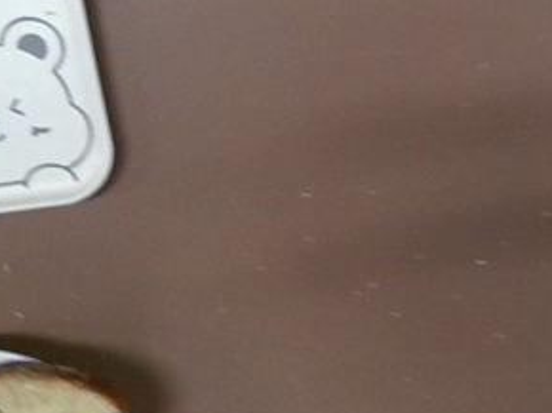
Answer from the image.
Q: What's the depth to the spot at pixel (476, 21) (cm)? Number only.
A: 44.4
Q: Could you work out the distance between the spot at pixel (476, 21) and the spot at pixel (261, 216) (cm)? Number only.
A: 18.5
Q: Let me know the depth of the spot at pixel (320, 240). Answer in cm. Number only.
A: 48.9
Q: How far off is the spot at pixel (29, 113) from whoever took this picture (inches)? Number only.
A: 18.6
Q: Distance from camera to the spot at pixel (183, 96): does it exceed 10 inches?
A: Yes.
